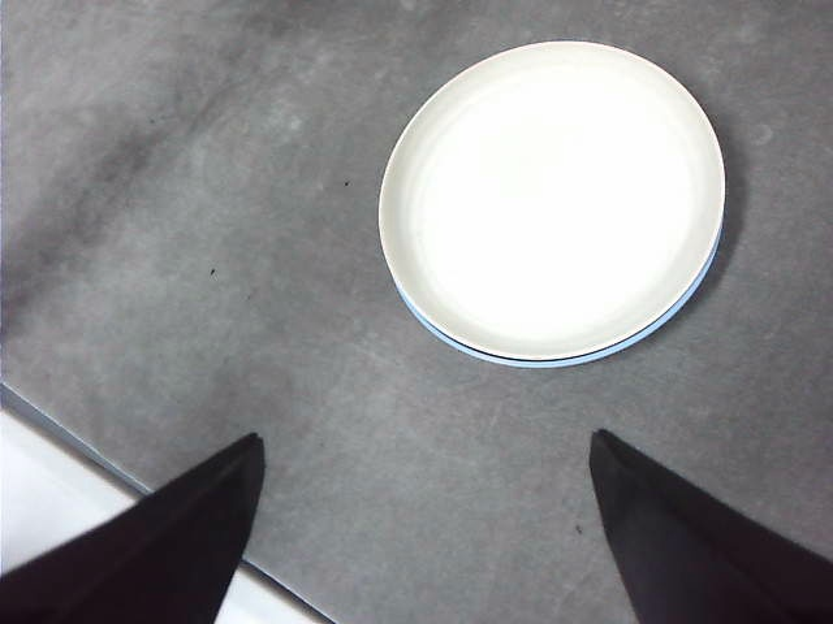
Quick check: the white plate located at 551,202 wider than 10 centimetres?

Yes

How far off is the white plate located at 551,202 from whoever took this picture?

It's 37.9 centimetres away.

